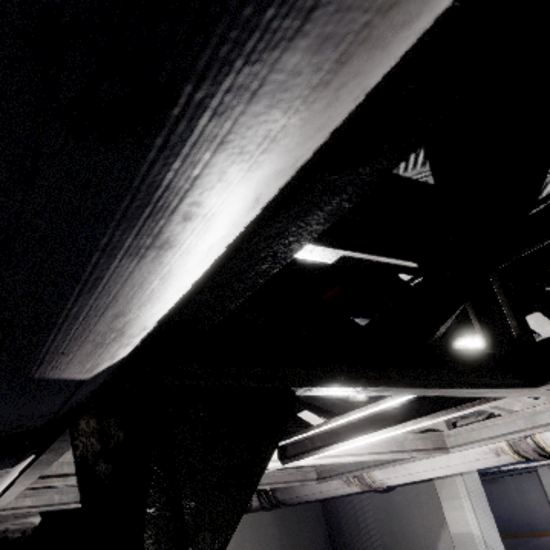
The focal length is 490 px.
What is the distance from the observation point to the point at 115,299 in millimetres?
513

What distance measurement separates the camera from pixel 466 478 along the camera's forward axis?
825 cm

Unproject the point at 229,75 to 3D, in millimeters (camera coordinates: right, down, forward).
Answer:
(-30, -114, 295)

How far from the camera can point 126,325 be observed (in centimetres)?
60

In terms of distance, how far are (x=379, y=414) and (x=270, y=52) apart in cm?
311

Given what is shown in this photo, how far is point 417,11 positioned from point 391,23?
28mm

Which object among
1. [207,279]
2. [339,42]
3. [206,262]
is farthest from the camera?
[207,279]

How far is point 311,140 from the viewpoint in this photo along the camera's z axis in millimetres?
435

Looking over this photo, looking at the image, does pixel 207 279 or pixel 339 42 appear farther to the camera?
pixel 207 279

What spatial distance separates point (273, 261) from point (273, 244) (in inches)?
2.2

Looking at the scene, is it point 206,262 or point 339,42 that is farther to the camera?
point 206,262

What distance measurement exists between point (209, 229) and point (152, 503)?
102cm

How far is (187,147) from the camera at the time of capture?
336 mm

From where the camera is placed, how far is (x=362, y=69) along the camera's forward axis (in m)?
0.36

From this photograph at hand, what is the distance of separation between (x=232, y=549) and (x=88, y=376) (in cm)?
1000

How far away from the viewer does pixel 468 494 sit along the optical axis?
26.6ft

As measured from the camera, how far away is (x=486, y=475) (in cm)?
2564

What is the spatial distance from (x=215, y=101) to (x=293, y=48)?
0.05 m

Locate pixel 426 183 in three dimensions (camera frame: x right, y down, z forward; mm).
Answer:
(602, -371, 2232)

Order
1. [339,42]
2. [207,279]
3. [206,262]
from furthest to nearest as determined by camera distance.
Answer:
[207,279]
[206,262]
[339,42]

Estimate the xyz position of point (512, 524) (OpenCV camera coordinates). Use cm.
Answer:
(1088, 1192, 2452)

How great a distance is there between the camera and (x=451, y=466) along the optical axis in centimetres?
520
